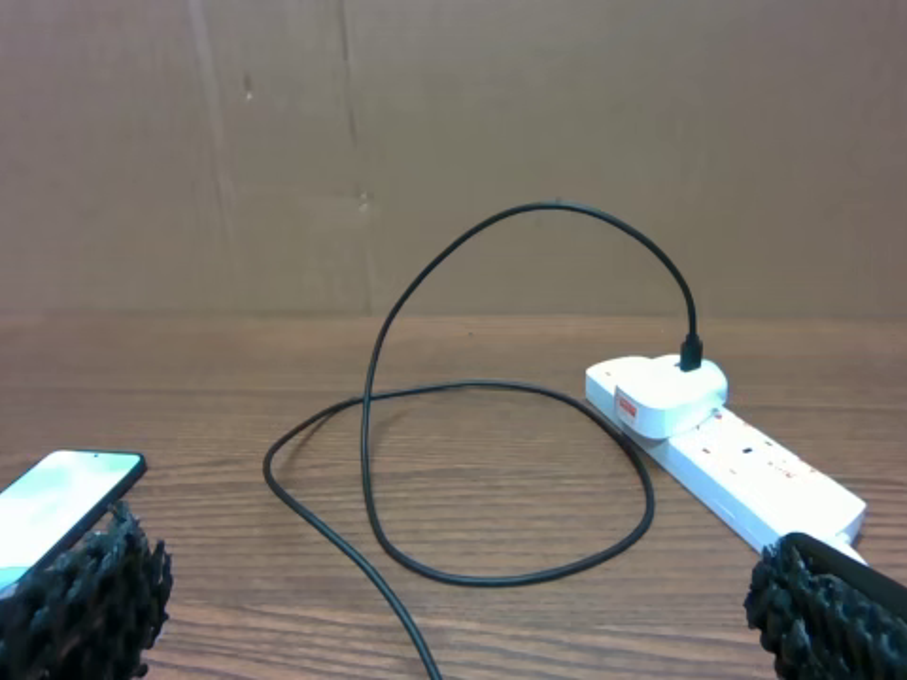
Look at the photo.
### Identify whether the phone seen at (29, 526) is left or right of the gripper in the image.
Going by the photo, left.

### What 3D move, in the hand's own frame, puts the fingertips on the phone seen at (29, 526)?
Shift 26.7 cm to the left, 18.1 cm down and 20.9 cm forward.

